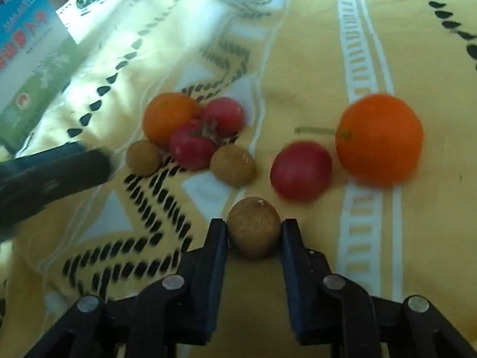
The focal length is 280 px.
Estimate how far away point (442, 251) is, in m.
0.084
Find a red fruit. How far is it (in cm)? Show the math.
Location: (300, 171)
Edges: (270, 171), (332, 171)
Size in pixels = 332 - 270 = 62 px
Actual size ≈ 2.8 cm
Distance from the camera = focal length · actual size / size in pixels = 280 · 2.8 / 62 = 12.6 cm
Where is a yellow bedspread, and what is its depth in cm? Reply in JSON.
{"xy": [459, 23], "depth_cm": 15.8}
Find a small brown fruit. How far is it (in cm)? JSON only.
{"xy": [254, 227], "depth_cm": 10.9}
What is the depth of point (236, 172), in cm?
13.9
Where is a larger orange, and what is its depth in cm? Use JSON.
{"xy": [380, 139], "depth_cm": 10.2}
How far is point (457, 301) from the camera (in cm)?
7.1
